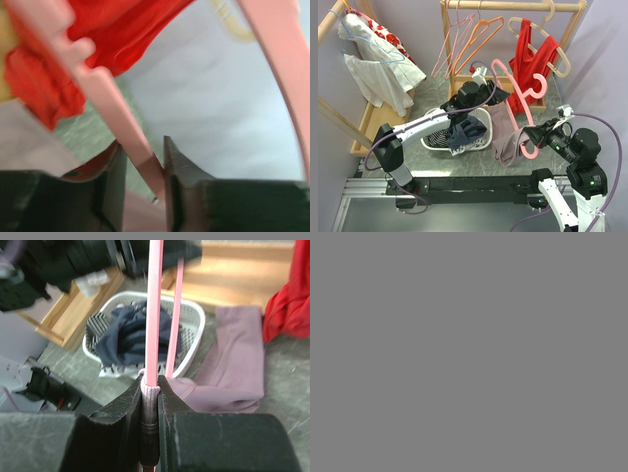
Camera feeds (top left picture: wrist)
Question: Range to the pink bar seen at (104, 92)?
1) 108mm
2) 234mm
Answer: 1

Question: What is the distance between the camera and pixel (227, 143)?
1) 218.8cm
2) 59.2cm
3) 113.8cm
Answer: 2

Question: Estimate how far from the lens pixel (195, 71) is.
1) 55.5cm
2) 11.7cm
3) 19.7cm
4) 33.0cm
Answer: 1

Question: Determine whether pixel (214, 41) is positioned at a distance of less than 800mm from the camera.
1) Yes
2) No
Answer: 1

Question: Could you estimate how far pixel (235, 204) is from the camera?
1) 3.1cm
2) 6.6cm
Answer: 1

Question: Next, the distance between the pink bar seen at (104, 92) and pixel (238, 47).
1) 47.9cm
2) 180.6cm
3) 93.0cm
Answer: 1

